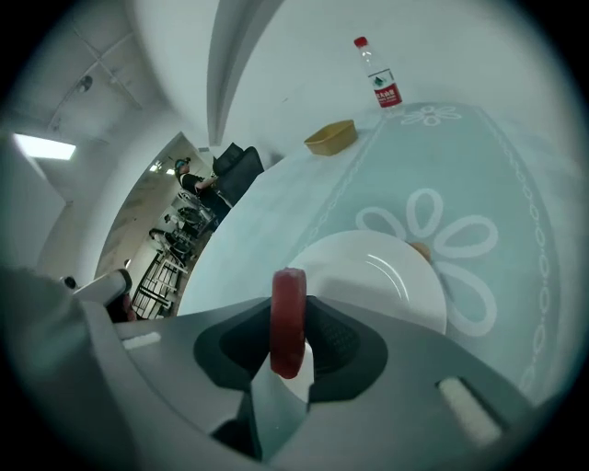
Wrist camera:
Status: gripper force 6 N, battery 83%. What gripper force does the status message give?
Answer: The gripper force is given as 6 N.
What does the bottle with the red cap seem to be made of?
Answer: It seems to be made of clear plastic.
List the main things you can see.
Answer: Gripper, red object, white plate, bottle, tan container, tablecloth, person
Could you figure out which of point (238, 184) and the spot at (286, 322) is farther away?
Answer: point (238, 184)
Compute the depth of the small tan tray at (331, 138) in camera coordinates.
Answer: 28.7 centimeters
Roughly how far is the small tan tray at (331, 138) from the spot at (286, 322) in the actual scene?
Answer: 36.1 centimeters
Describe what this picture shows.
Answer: A gripper holds a red object over a white plate on a table with a pale blue-green flowered cloth, with a bottle and a tan container further back and a person in the background.
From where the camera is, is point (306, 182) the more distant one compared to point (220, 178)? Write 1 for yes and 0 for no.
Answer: 0
